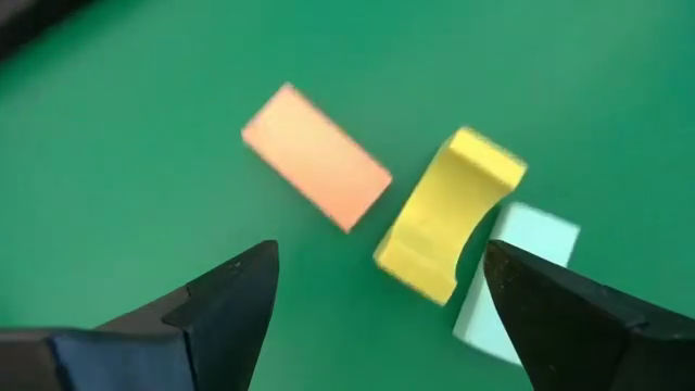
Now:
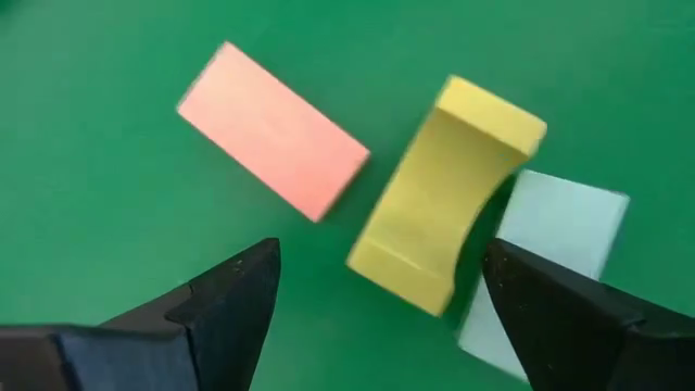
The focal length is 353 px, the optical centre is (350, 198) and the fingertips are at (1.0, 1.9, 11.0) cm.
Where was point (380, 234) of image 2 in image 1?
[401, 238]
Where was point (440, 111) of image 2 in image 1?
[450, 150]
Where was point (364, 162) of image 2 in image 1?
[388, 185]
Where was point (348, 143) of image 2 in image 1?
[376, 170]
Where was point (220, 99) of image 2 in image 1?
[279, 127]
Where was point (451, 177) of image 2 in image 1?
[458, 200]
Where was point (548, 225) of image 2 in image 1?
[527, 241]
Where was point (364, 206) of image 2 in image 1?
[384, 222]
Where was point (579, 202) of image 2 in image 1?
[549, 226]
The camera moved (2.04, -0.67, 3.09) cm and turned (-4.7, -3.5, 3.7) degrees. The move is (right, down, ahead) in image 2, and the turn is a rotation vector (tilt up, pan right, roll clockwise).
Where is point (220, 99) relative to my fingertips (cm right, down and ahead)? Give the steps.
Match in image 1: (279, 127)
Lens distortion: small
With the camera's turn undone = (279, 127) rotated by (4.7, 3.5, -3.7) degrees = (295, 101)
Parallax in x = 295 - 220 = 75 px
Pixels from centre = 295 - 350 = -55 px
Depth = (focal length · move right - pixels from centre · move ahead) / parallax = (353 · 2.04 - (-55) · 3.09) / 75 = (720.12 - (-169.95)) / 75 = 890.07 / 75 = 11.9 cm
Right of the camera = (x - centre x) · depth / focal length = (220 - 350) · 11.9 / 353 = -4.4 cm
Down from the camera = (y - centre y) · depth / focal length = (99 - 198) · 11.9 / 353 = -3.3 cm
From the fingertips = (right, down, depth) - fingertips = (-4.4, -3.3, 11.9) - (1.0, 1.9, 11.0) = (-5.4, -5.2, 0.9) cm
Between the fingers? no
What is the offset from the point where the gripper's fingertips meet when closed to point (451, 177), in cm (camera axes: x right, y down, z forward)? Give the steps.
Match in image 1: (458, 200)
Lens distortion: small
With the camera's turn undone = (458, 200) rotated by (4.7, 3.5, -3.7) degrees = (481, 163)
Parallax in x = 481 - 451 = 30 px
Pixels from centre = 481 - 350 = 131 px
Depth = (focal length · move right - pixels from centre · move ahead) / parallax = (353 · 2.04 - 131 · 3.09) / 30 = (720.12 - 404.79) / 30 = 315.33 / 30 = 10.5 cm
Right of the camera = (x - centre x) · depth / focal length = (451 - 350) · 10.5 / 353 = 3.0 cm
Down from the camera = (y - centre y) · depth / focal length = (177 - 198) · 10.5 / 353 = -0.6 cm
From the fingertips = (right, down, depth) - fingertips = (3.0, -0.6, 10.5) - (1.0, 1.9, 11.0) = (2.0, -2.5, -0.5) cm
Between the fingers? no
